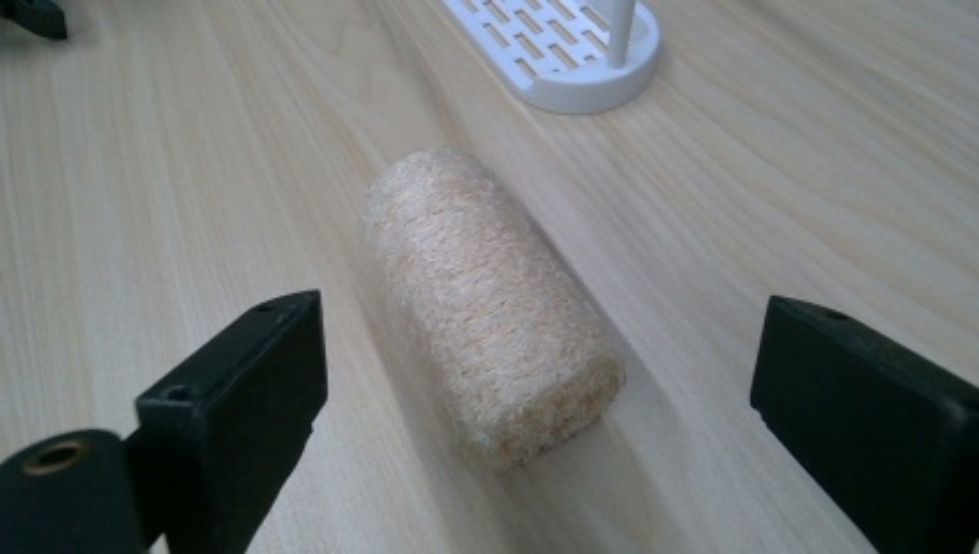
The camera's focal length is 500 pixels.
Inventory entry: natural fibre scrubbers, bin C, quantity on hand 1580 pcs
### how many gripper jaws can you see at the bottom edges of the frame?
Two

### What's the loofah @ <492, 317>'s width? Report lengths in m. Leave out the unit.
0.043

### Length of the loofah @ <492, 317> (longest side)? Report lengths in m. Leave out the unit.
0.089

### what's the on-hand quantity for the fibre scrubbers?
There are 1580 pcs on hand.

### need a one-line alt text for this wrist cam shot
A beige fibrous cylinder lies on a wood-grain table between two black gripper jaws, with a white slotted rack behind it.

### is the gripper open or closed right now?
Open

